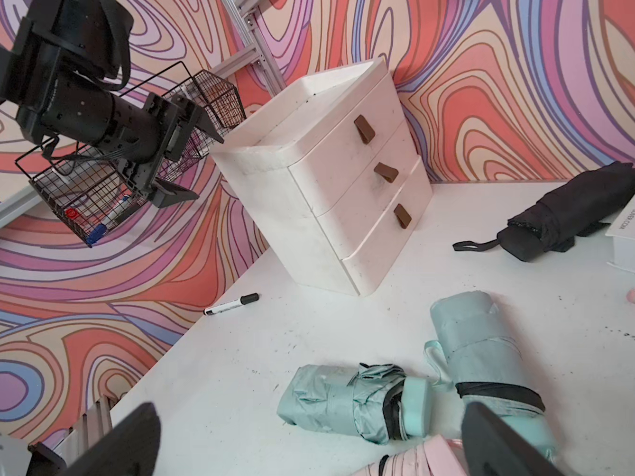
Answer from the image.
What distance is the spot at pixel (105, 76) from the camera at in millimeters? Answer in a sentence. I'd say 313 millimetres.
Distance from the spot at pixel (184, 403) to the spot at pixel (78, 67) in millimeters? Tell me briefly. approx 466 millimetres
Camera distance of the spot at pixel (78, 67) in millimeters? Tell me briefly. Depth: 303 millimetres.
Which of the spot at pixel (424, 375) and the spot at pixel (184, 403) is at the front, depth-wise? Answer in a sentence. The spot at pixel (424, 375) is closest.
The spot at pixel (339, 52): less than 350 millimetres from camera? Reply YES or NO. NO
